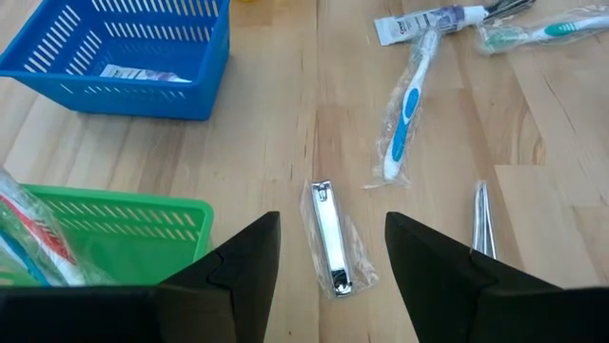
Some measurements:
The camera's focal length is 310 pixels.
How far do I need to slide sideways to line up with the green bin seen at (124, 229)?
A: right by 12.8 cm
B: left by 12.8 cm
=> B
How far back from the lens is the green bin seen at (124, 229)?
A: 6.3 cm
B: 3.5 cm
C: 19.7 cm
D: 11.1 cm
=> C
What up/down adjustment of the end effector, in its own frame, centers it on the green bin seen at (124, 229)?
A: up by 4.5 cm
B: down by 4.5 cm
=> B
